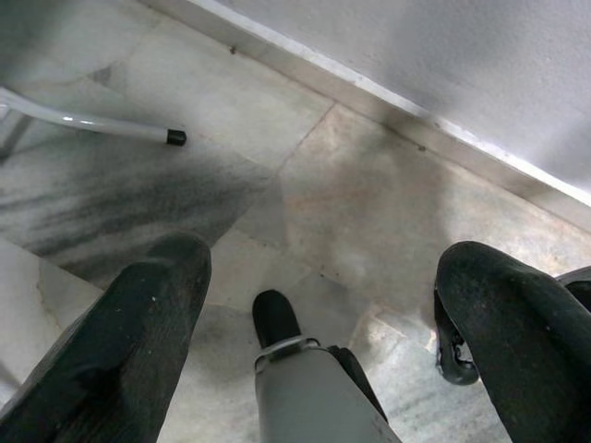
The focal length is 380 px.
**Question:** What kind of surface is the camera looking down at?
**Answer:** It is looking down at a floor of pale, grey-streaked tiles that look like marble.

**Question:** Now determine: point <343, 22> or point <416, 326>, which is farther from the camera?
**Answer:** Point <416, 326>

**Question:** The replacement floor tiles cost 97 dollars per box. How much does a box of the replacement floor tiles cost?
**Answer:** 97 dollars

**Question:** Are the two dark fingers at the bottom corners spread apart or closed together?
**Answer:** Spread apart

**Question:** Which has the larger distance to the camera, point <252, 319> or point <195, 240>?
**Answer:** Point <252, 319>

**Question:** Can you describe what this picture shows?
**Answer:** Two dark gripper fingers and a grey part with a black tip are seen over a pale tiled floor, with a black-tipped metal leg at the left and a pale wall at the upper right.

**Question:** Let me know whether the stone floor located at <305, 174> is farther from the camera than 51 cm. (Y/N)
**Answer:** Y

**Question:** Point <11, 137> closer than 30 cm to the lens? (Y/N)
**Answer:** N

